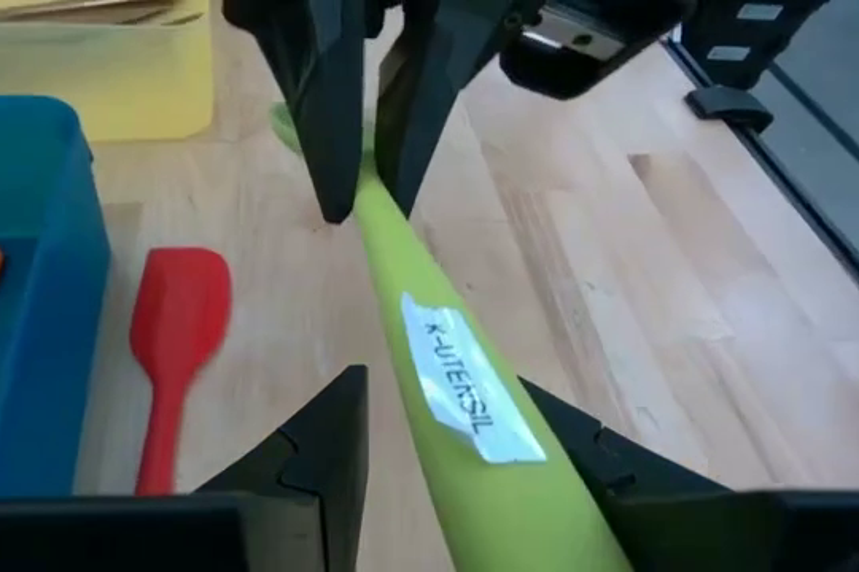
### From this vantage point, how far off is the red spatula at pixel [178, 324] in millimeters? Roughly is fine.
about 215 mm

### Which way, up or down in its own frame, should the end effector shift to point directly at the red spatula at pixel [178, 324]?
down

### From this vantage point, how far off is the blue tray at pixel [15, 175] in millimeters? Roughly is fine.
about 211 mm

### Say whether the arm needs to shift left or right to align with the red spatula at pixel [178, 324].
left

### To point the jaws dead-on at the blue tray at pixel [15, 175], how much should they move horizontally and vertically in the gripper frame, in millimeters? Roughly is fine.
left by 157 mm; up by 29 mm

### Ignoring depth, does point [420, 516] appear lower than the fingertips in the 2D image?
yes

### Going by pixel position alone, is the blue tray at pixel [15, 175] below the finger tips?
no

